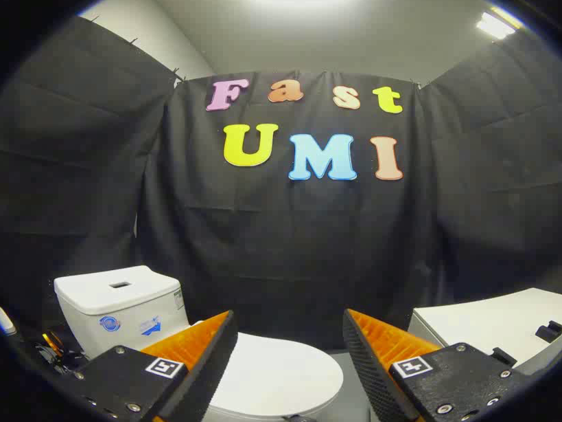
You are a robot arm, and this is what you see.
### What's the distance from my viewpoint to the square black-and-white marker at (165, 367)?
Roughly 65 mm.

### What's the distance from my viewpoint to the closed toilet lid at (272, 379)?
Roughly 356 mm.

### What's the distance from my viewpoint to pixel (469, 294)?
Roughly 747 mm.

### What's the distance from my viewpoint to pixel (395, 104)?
Roughly 1147 mm.

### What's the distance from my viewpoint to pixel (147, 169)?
Roughly 1169 mm.

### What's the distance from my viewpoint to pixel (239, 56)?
Roughly 1695 mm.

